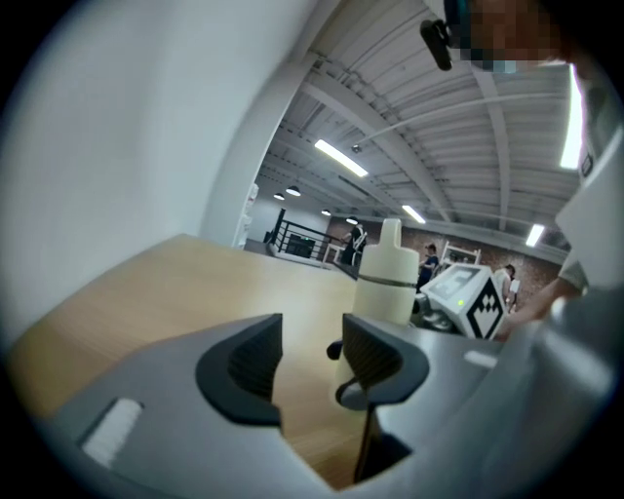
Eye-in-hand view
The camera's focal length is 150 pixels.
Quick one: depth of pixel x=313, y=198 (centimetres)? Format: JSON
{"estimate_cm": 487}

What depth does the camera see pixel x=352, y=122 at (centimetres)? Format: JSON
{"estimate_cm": 160}

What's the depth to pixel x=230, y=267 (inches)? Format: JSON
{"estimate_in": 19}

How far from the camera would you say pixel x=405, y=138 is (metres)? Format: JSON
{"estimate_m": 1.84}

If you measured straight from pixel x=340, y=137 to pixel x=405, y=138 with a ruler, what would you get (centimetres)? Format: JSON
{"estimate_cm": 120}

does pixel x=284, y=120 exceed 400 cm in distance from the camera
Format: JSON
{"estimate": false}

